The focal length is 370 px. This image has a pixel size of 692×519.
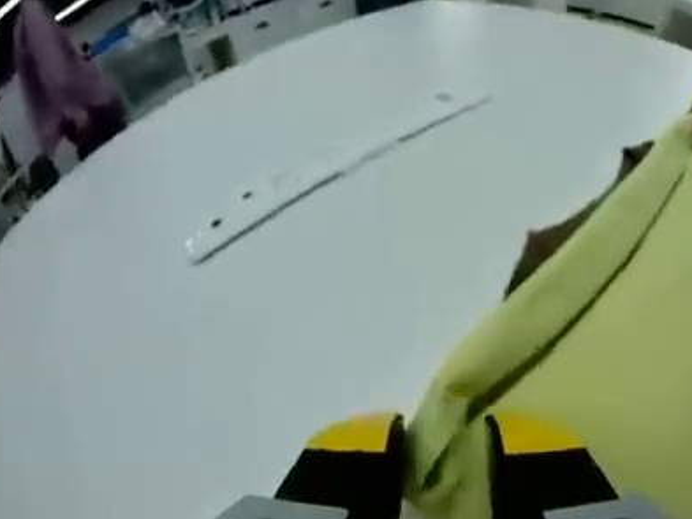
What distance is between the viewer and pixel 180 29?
5.003ft

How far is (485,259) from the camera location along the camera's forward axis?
0.590 ft

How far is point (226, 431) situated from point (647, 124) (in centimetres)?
37.1

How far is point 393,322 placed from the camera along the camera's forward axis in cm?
17.1

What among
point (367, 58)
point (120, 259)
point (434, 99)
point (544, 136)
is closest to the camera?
point (544, 136)

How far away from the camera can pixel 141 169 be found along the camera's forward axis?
0.432 metres

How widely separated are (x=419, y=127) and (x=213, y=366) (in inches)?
9.28

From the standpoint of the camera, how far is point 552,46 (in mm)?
390

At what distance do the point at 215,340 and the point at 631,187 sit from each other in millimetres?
250

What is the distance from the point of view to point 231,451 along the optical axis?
0.149 m

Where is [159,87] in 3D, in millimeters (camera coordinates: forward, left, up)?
(1663, 1053, 879)

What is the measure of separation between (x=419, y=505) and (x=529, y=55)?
18.88 inches

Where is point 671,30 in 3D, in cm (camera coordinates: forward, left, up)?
(103.9, -150.3, 118.1)

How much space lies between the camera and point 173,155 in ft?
1.380

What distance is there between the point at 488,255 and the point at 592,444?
0.352ft

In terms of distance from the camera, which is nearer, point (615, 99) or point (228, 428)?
point (228, 428)

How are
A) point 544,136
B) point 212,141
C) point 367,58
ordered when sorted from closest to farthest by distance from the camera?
point 544,136, point 212,141, point 367,58

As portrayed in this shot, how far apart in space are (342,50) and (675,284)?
589 millimetres

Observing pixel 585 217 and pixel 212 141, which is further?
pixel 212 141

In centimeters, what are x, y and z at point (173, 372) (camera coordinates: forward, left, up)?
(19.0, 10.1, -6.1)

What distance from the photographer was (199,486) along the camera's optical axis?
140 mm

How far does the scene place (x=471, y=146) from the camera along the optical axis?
255mm

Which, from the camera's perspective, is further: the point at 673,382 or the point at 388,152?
the point at 388,152
